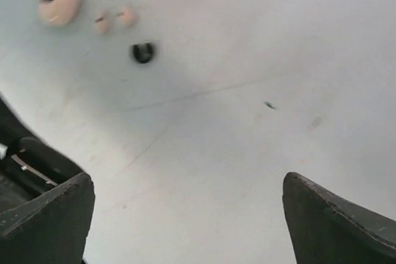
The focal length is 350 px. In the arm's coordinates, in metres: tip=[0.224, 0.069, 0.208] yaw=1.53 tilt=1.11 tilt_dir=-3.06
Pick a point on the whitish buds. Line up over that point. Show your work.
Whitish buds: at (124, 17)
Spot straight below the gripper: (237, 198)
Gap right in the picture ≈ -0.123 m
Gap up in the picture ≈ 0.209 m
Picture right, in the arm's axes = (cos(yaw), sin(yaw)) = (cos(1.53), sin(1.53)) = (0.041, 0.999)
Picture up, in the arm's axes = (-sin(yaw), cos(yaw)) = (-0.999, 0.041)
Move = gap right × picture right + gap up × picture up = -0.123 × (0.041, 0.999) + 0.209 × (-0.999, 0.041) = (-0.214, -0.114) m
New position = tip + move = (0.224, 0.069) + (-0.214, -0.114) = (0.010, -0.045) m
Distance to move = √((-0.214)² + (-0.114)²) = 0.242 m
Lined up before the move (within 0.02 m)? 0.242 ≥ 0.02, so no
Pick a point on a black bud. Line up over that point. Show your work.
Black bud: at (144, 52)
Spot straight below the gripper: (237, 198)
Gap right in the picture ≈ -0.096 m
Gap up in the picture ≈ 0.162 m
Picture right, in the arm's axes = (cos(yaw), sin(yaw)) = (cos(1.53), sin(1.53)) = (0.041, 0.999)
Picture up, in the arm's axes = (-sin(yaw), cos(yaw)) = (-0.999, 0.041)
Move = gap right × picture right + gap up × picture up = -0.096 × (0.041, 0.999) + 0.162 × (-0.999, 0.041) = (-0.166, -0.089) m
New position = tip + move = (0.224, 0.069) + (-0.166, -0.089) = (0.058, -0.020) m
Distance to move = √((-0.166)² + (-0.089)²) = 0.188 m
Lined up before the move (within 0.02 m)? 0.188 ≥ 0.02, so no
